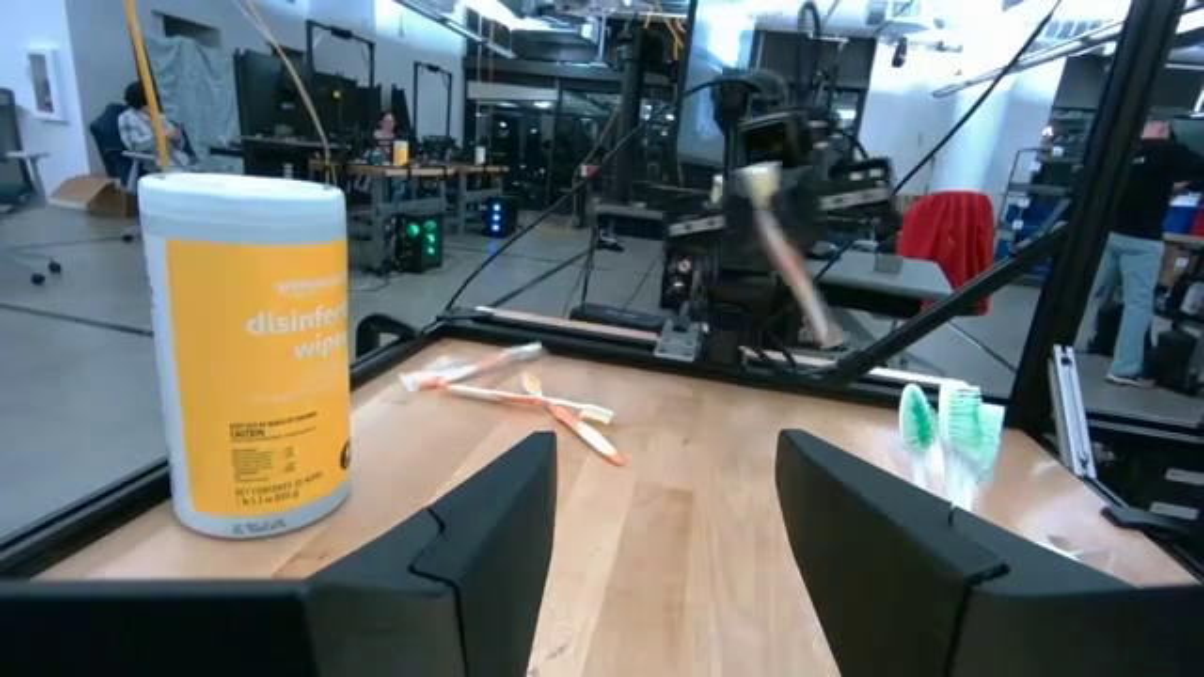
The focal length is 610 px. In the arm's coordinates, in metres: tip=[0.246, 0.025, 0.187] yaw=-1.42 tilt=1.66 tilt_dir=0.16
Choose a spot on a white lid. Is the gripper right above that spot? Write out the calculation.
White lid: pixel (185, 198)
Spot straight below the gripper: below the image
Gap right in the image ≈ -0.233 m
Gap up in the image ≈ 0.220 m
Image right, in the arm's axes = (cos(yaw), sin(yaw)) = (cos(-1.42), sin(-1.42)) = (0.150, -0.989)
Image up, in the arm's axes = (-sin(yaw), cos(yaw)) = (0.989, 0.150)
Move = gap right * image right + gap up * image up = -0.233 * (0.150, -0.989) + 0.220 * (0.989, 0.150) = (0.183, 0.263) m
New position = tip + move = (0.246, 0.025) + (0.183, 0.263) = (0.429, 0.288) m
Length of the move = sqrt(0.183^2 + 0.263^2) = 0.320 m
Lined up (within 0.02 m)? 0.320 >= 0.02, so no
